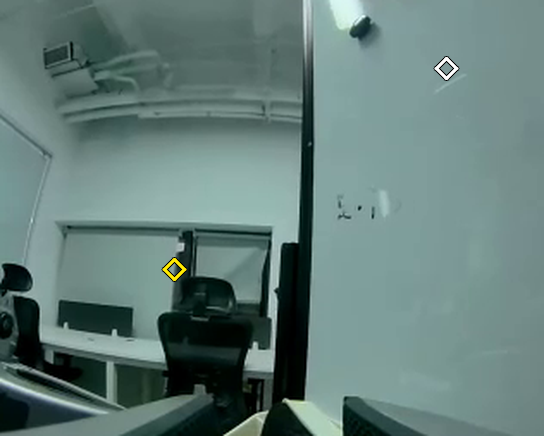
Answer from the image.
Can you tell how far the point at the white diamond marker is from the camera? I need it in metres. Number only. 0.18
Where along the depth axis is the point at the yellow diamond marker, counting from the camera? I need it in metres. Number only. 2.26
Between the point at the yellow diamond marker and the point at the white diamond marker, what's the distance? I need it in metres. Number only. 2.40
